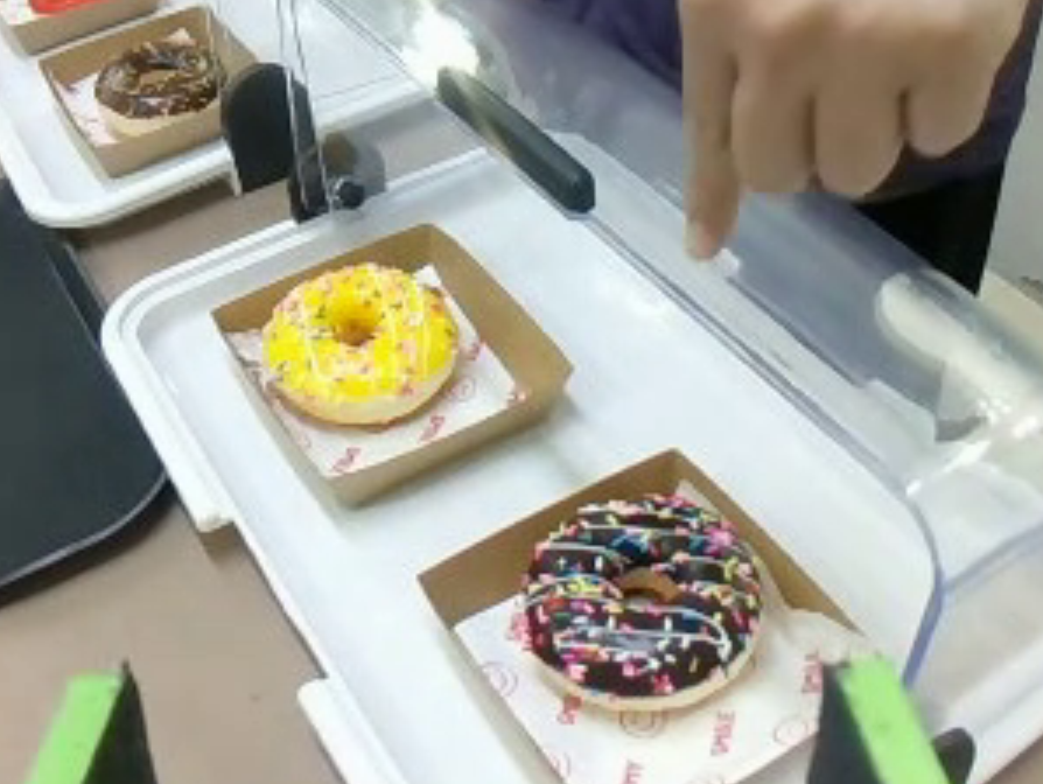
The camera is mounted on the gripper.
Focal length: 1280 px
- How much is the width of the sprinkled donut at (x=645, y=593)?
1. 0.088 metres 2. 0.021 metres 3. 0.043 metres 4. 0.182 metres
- 1
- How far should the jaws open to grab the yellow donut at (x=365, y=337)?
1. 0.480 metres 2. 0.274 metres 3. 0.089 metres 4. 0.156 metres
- 3
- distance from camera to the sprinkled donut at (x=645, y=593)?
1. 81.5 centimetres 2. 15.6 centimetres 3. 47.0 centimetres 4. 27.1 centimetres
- 3
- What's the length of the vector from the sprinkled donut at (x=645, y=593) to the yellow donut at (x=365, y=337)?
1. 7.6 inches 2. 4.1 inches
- 1
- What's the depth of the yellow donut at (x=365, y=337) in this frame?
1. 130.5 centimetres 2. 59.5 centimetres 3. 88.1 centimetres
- 2
